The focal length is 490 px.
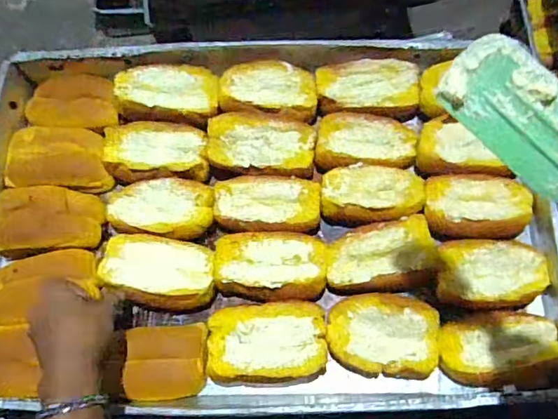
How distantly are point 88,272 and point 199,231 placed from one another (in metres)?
0.128

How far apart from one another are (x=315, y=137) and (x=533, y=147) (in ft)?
1.087

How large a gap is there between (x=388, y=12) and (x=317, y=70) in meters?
0.327

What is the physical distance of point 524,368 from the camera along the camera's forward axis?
1.524ft

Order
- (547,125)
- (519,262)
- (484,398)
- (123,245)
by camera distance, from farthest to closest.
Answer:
(123,245) → (519,262) → (484,398) → (547,125)

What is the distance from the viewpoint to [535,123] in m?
0.254

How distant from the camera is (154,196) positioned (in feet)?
1.881

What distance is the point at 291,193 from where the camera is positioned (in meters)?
0.550

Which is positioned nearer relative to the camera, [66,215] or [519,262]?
[519,262]

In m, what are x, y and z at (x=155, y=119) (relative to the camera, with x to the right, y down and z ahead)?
(-0.144, -0.105, 0.608)

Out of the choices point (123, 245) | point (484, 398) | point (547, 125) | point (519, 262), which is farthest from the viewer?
point (123, 245)

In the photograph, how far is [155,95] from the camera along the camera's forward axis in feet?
2.017

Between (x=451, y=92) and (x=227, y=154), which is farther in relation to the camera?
(x=227, y=154)

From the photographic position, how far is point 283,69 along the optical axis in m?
0.610

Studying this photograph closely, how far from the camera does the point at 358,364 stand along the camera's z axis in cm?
47.8

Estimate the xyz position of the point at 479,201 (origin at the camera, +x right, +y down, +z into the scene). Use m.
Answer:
(0.217, -0.009, 0.519)

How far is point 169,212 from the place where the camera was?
56.3 cm

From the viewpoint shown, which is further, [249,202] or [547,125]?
[249,202]

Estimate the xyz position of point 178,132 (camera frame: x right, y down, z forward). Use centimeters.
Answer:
(-11.7, -9.0, 60.2)

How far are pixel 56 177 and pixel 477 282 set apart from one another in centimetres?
49.3

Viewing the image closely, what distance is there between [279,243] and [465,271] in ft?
0.646

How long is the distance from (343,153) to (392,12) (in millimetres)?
411

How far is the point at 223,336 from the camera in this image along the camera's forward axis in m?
0.492
